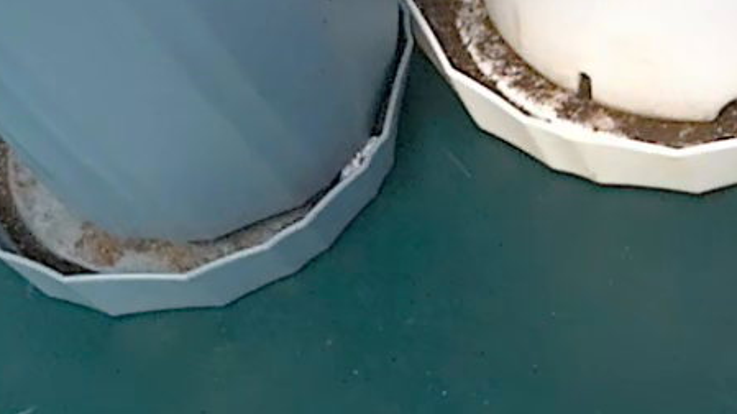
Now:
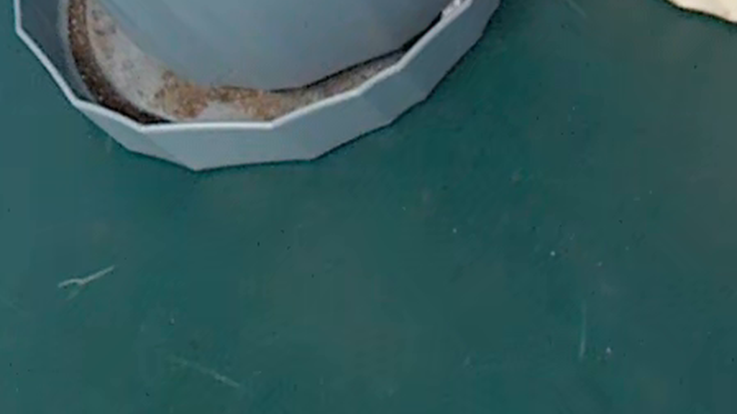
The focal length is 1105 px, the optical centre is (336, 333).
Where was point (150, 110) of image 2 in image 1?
[70, 259]
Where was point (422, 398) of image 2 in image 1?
out of view
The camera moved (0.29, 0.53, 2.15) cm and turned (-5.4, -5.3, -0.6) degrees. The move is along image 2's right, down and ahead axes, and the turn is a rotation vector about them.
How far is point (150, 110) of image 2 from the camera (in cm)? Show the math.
Same point in image 1: (70, 259)
Lens distortion: small, but non-square pixels can throw off triangulation
Estimated depth ~ 29.3 cm
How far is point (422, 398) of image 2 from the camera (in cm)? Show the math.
Same point in image 1: out of view, so can't triangulate
Estimated depth ~ 24.5 cm
